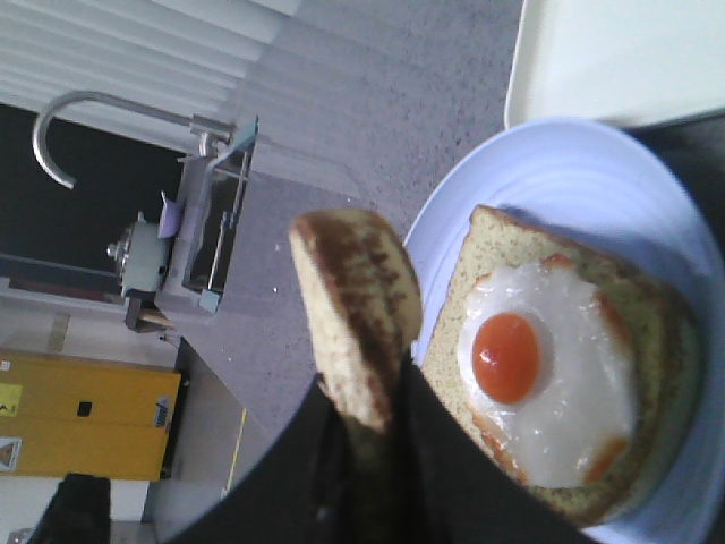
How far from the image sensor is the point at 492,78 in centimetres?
34.3

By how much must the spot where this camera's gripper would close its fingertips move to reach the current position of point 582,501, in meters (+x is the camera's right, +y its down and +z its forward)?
(0.076, 0.053, 0.082)

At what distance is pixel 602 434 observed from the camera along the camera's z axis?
7.54 inches

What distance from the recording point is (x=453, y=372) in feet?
0.898

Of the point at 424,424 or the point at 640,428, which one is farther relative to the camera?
the point at 640,428

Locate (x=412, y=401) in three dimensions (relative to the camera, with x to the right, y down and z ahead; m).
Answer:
(0.009, 0.025, 0.096)

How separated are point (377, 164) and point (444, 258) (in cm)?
16.0

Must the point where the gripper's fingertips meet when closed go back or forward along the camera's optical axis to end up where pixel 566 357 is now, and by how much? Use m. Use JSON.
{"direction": "forward", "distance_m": 0.090}

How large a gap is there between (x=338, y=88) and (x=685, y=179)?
0.435m

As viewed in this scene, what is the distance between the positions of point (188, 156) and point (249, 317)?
1.280 m

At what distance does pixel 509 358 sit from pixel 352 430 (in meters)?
0.146

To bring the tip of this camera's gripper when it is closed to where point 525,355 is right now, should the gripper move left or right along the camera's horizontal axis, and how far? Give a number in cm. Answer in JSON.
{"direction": "right", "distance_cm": 6.2}

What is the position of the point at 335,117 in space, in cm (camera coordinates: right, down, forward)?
(-2.4, -14.7, 58.1)

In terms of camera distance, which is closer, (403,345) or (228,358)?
(403,345)

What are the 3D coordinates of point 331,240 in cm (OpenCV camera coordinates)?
(-0.5, -0.3, 10.0)

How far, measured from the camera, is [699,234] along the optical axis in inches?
7.31

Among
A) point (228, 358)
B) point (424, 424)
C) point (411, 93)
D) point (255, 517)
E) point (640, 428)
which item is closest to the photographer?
point (255, 517)

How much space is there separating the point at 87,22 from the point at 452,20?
94.3 cm

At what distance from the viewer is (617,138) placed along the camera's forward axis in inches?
8.15

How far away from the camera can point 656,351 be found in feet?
0.615

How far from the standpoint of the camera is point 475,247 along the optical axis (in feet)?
0.928

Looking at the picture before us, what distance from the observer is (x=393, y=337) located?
0.319ft

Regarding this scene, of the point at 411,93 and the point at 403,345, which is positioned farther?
the point at 411,93

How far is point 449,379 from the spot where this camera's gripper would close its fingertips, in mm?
168

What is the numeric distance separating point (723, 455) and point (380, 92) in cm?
39.2

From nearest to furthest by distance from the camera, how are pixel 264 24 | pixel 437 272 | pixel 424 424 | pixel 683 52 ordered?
pixel 424 424 < pixel 683 52 < pixel 437 272 < pixel 264 24

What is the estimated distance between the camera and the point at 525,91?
0.304 metres
